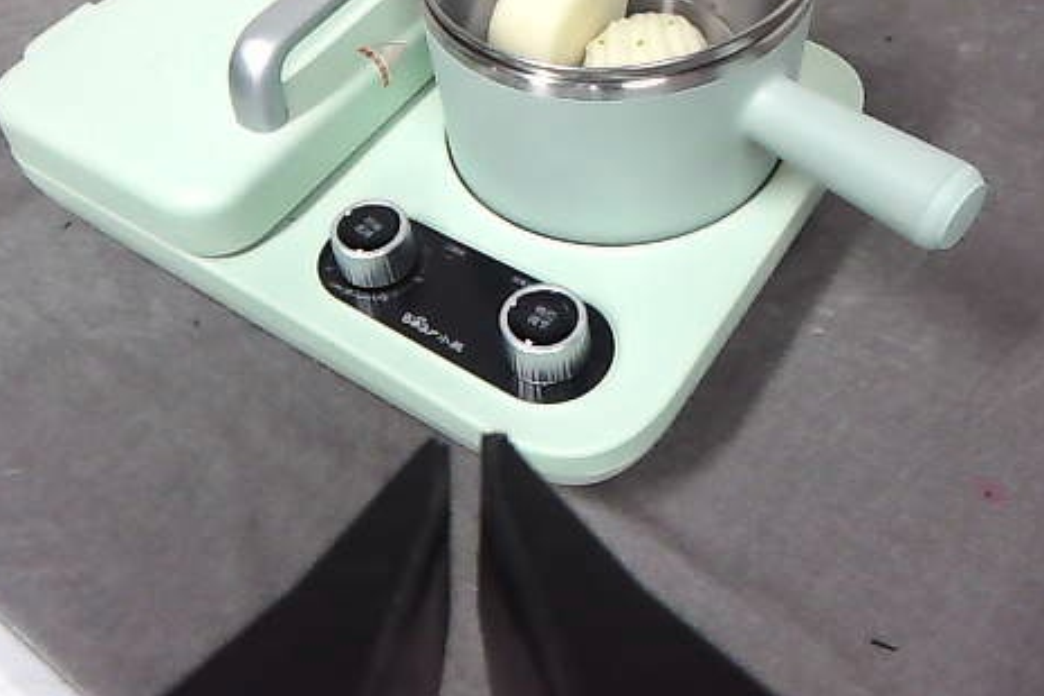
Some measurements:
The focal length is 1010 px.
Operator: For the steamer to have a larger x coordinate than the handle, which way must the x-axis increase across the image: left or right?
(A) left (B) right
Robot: A
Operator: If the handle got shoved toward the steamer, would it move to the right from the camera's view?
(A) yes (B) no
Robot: B
